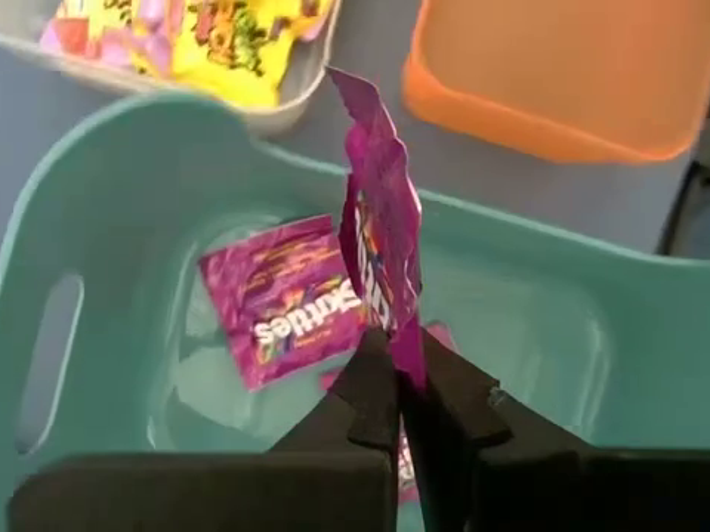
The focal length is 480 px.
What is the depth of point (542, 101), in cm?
26.7
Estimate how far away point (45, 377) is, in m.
0.249
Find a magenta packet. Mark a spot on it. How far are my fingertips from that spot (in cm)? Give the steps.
Where the fingertips would meet: pixel (392, 354), depth ~ 11.0 cm
Magenta packet: pixel (290, 311), depth ~ 25.2 cm
Forward = object depth - fingertip depth = 25.2 - 11.0 = 14.2 cm
Right of the fingertips ~ -4.0 cm
Down from the fingertips ~ 0.2 cm
Distance = sqrt(forward**2 + right**2 + down**2) = sqrt(14.2**2 + (-4.0)**2 + 0.2**2) = 14.8 cm
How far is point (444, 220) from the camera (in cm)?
21.8
